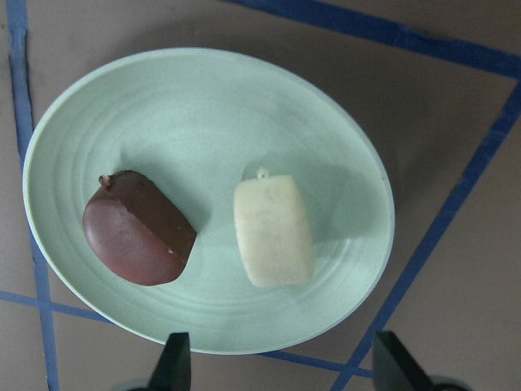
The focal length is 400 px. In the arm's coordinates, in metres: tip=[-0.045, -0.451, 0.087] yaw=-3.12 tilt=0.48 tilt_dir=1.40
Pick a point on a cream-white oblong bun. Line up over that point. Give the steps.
Cream-white oblong bun: at (272, 225)
Where the gripper would land: (282, 266)
Error right in the picture ≈ -0.006 m
Error up in the picture ≈ 0.022 m
Picture right, in the arm's axes = (cos(yaw), sin(yaw)) = (cos(-3.12), sin(-3.12)) = (-1.000, -0.022)
Picture up, in the arm's axes = (-sin(yaw), cos(yaw)) = (0.022, -1.000)
Move = error right · picture right + error up · picture up = -0.006 · (-1.000, -0.022) + 0.022 · (0.022, -1.000) = (0.006, -0.022) m
Goal = tip + move = (-0.045, -0.451) + (0.006, -0.022) = (-0.039, -0.473) m
Distance to move = √(0.006² + (-0.022)²) = 0.023 m
Lined up already (within 0.02 m)? 0.023 ≥ 0.02, so no
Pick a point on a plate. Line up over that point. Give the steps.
Plate: at (190, 117)
Where the gripper would land: (282, 266)
Error right in the picture ≈ -0.050 m
Error up in the picture ≈ 0.063 m
Picture right, in the arm's axes = (cos(yaw), sin(yaw)) = (cos(-3.12), sin(-3.12)) = (-1.000, -0.022)
Picture up, in the arm's axes = (-sin(yaw), cos(yaw)) = (0.022, -1.000)
Move = error right · picture right + error up · picture up = -0.050 · (-1.000, -0.022) + 0.063 · (0.022, -1.000) = (0.051, -0.062) m
Goal = tip + move = (-0.045, -0.451) + (0.051, -0.062) = (0.006, -0.513) m
Distance to move = √(0.051² + (-0.062)²) = 0.080 m
Lined up already (within 0.02 m)? 0.080 ≥ 0.02, so no
